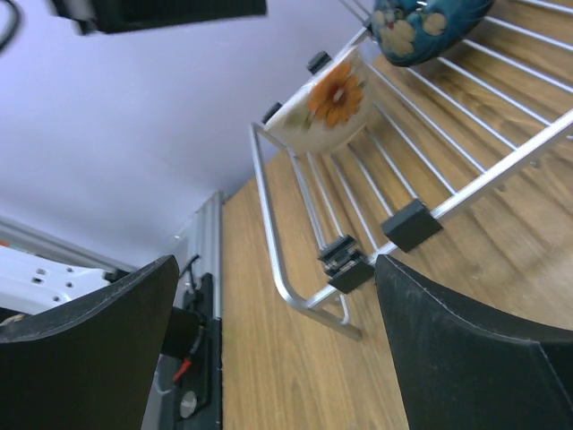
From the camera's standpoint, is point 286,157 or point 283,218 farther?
point 286,157

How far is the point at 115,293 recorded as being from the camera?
101mm

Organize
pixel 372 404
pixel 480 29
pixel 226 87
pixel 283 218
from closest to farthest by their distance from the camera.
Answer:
pixel 372 404
pixel 480 29
pixel 283 218
pixel 226 87

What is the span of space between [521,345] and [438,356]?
0.111ft

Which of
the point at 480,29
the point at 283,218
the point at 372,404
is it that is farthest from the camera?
the point at 283,218

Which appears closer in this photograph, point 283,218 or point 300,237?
point 300,237

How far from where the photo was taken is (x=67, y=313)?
0.085m

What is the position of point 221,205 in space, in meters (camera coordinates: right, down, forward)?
(-0.127, -0.021, 0.663)

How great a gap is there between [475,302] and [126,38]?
21.89 inches

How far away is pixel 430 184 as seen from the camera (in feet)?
1.071

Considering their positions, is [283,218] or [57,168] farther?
[57,168]

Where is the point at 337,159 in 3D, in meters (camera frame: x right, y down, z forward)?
(0.062, -0.073, 0.452)

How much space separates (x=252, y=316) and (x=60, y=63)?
1.471 ft

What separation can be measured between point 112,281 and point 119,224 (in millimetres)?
330

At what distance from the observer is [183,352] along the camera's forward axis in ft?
1.525

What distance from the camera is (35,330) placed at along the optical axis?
0.074 m

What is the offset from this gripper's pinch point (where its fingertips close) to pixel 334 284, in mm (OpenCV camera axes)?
(38, 28, 100)

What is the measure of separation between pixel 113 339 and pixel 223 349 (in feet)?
1.220

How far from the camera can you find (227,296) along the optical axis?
1.612 ft

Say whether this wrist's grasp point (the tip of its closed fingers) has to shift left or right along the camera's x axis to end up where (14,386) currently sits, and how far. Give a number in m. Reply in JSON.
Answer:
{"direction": "left", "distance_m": 0.042}

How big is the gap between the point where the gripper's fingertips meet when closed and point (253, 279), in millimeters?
324

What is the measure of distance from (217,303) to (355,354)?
253 mm

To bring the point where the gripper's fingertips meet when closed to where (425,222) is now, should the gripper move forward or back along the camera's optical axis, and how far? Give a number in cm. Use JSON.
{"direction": "forward", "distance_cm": 7.2}

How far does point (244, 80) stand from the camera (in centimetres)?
54.9

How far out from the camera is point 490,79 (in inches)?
13.07

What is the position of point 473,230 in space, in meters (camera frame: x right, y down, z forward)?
(0.145, 0.011, 0.275)

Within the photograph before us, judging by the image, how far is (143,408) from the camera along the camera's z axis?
114mm
